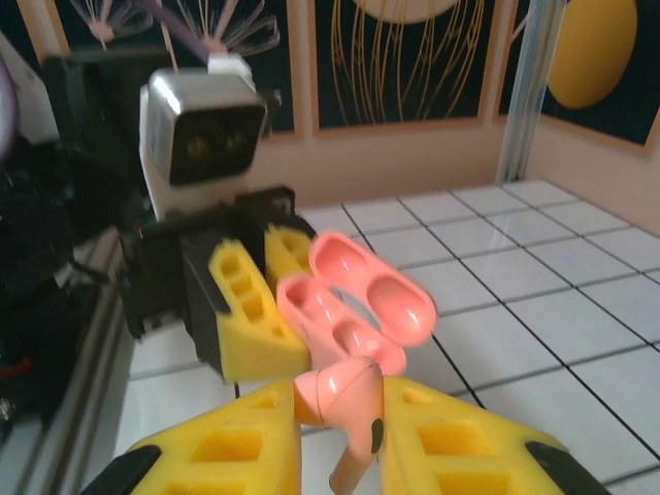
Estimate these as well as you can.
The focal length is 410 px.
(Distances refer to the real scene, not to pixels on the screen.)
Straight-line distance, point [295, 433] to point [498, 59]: 811 mm.
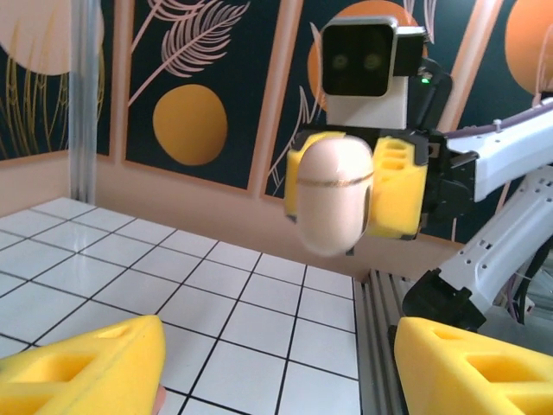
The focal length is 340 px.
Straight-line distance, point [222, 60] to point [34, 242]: 504 mm.
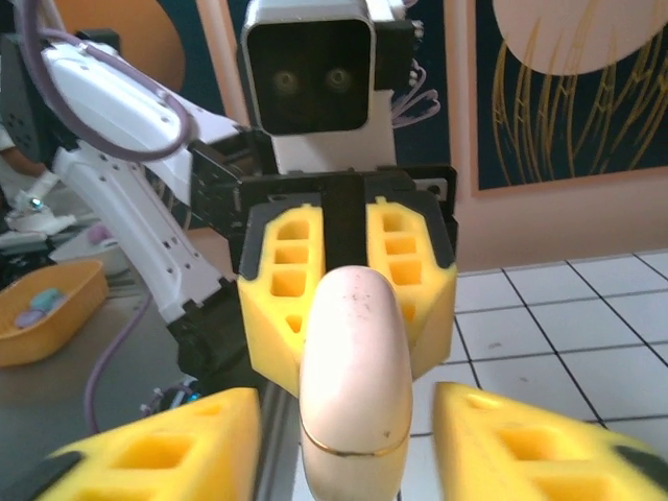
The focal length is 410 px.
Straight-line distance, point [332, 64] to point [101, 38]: 333 mm.
